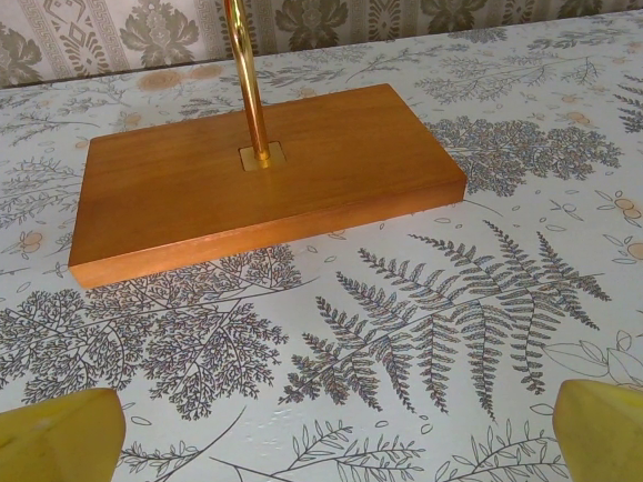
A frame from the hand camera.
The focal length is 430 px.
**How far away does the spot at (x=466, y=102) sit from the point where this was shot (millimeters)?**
~328 millimeters

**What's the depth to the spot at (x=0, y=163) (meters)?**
~0.309 meters

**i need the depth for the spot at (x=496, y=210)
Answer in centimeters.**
~24.4 centimeters

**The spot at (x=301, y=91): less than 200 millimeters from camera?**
no

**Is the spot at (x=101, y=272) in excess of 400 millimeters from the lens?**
no

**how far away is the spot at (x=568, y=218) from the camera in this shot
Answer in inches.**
~9.3 inches

